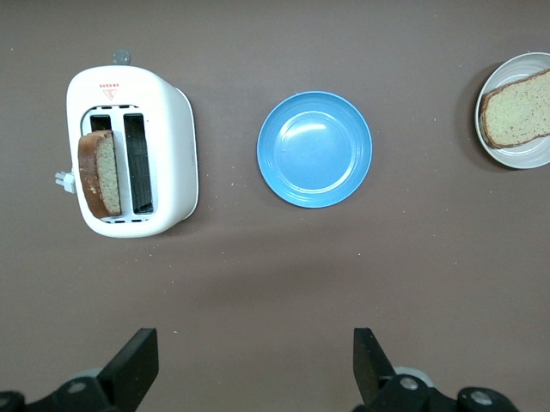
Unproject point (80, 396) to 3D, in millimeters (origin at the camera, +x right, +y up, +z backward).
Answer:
(-59, -56, -99)

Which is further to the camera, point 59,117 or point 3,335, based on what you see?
point 3,335

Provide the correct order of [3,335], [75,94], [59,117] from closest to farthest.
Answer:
[75,94] → [59,117] → [3,335]

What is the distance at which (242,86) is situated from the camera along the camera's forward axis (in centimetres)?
57.3

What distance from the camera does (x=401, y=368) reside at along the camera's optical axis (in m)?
0.661

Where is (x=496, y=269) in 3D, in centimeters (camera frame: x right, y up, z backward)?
(43.0, -11.9, -64.9)

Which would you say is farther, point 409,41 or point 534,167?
point 534,167

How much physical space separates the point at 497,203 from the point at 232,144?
0.510 meters

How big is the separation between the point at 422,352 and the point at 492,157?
404mm

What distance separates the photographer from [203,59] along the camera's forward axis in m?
0.563

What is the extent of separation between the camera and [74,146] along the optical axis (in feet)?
1.373

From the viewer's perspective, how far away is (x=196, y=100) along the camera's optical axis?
1.879 feet

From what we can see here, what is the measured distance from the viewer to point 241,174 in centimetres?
59.6

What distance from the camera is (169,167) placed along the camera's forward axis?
434mm

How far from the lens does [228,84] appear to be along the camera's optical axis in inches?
22.49

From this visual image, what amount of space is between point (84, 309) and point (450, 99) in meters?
0.776

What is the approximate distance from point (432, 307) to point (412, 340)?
0.077m
